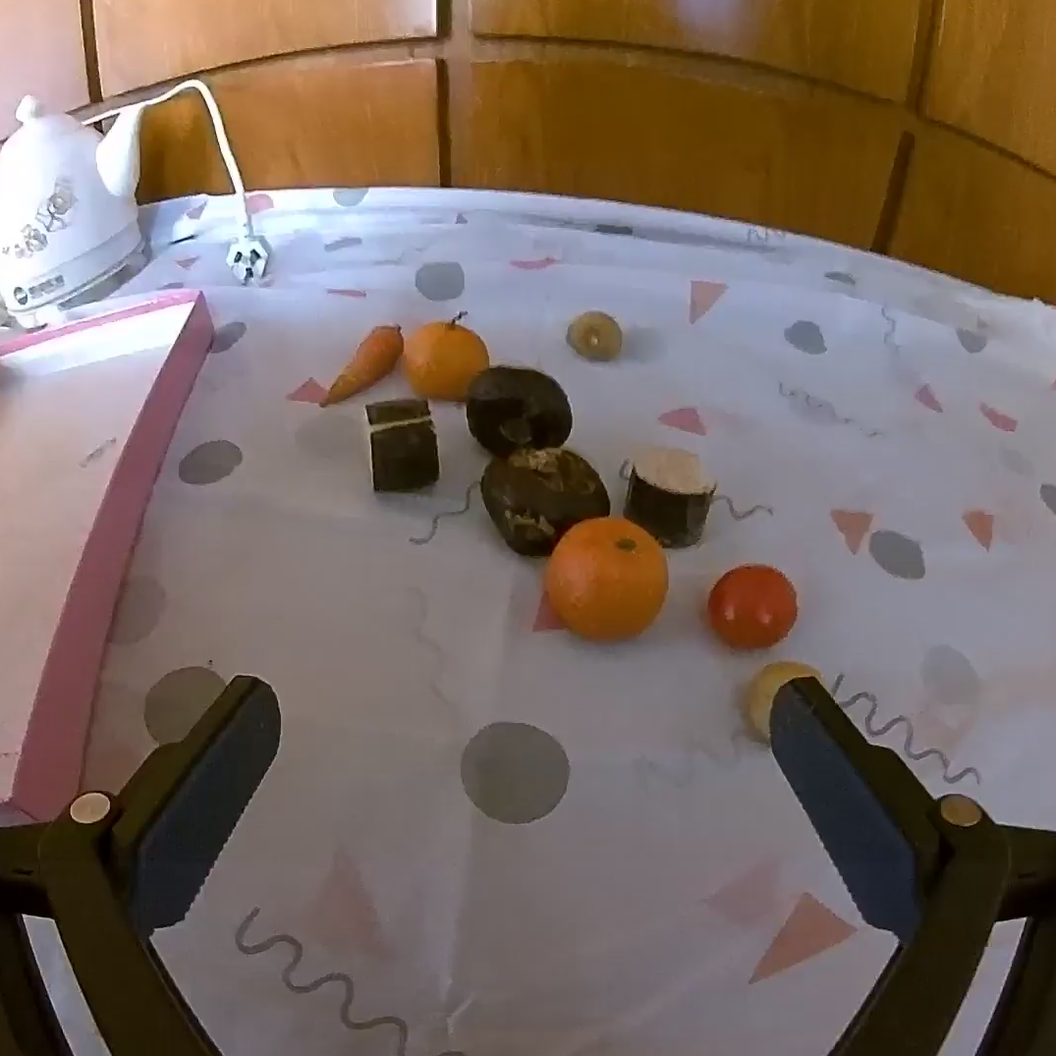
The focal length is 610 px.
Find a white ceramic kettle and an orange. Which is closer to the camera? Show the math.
White ceramic kettle: pixel (53, 225), depth ≈ 33.1 cm
Orange: pixel (604, 580), depth ≈ 17.8 cm
Comparison: 17.8 < 33.1
Answer: orange
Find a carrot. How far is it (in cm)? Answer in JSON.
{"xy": [380, 349], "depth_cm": 29.3}
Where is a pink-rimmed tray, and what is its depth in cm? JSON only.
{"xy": [47, 438], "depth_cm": 25.2}
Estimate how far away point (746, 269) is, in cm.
41.3
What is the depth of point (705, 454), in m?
0.27
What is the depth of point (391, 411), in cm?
22.3
